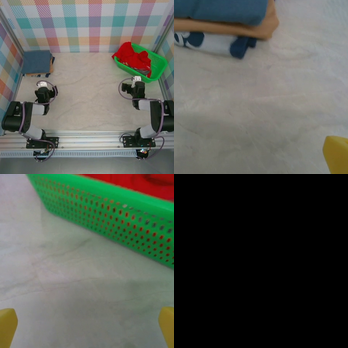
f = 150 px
> Sideways move to line up with the tan shirt at x=201, y=25, please.
1) 0.061 metres right
2) 0.061 metres left
2) 0.061 metres left
> my fingertips and the slate-blue shirt at x=201, y=4, less than 0.29 metres apart?
1) Yes
2) No
1) Yes
> how far in front of the tool tip is the white printed shirt at x=190, y=40, along the approach
1) 0.084 metres
2) 0.046 metres
3) 0.153 metres
3) 0.153 metres
> How far must I translate sideways so my jaws align with the white printed shirt at x=190, y=40?
1) 0.079 metres right
2) 0.079 metres left
2) 0.079 metres left
> How far away does the tan shirt at x=201, y=25 sit from the point where this was shot?
1) 0.208 metres
2) 0.100 metres
3) 0.434 metres
1) 0.208 metres
